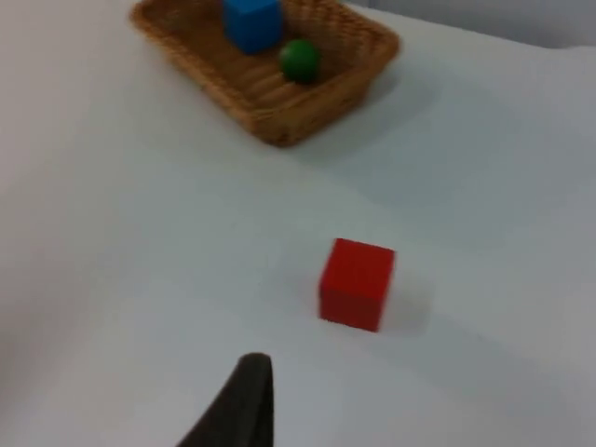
Someone behind the camera has a finger on the blue cube at (253, 22). Should I tell them to slide it right or left to reach the red cube at (358, 269)?
Right

Of the blue cube at (253, 22) and the red cube at (358, 269), how many sit further left in the photo than the red cube at (358, 269): none or one?
One

If this image loads line by line from the bottom up, which of the red cube at (358, 269) or the blue cube at (253, 22) appears on screen first?
The red cube

In top-left-origin pixel coordinates, would checking whether the y of the red cube at (358, 269) is below the y of the green ball numerically return true?
No

